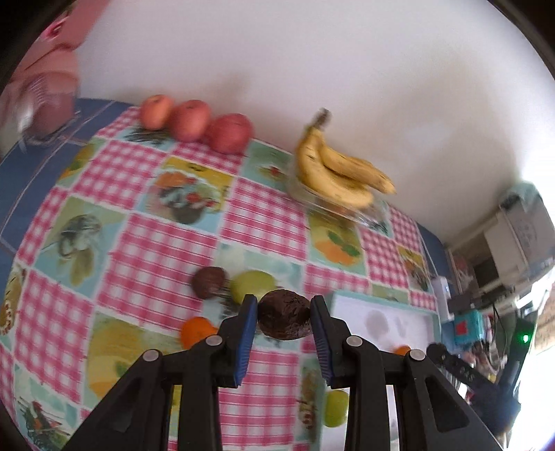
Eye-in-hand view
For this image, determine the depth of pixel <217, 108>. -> 0.322 meters
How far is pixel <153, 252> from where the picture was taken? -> 0.202 meters
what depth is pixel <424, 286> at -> 0.376 meters
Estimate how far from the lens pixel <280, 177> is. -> 0.346 meters
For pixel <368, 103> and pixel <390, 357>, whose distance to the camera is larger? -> Pixel <368, 103>
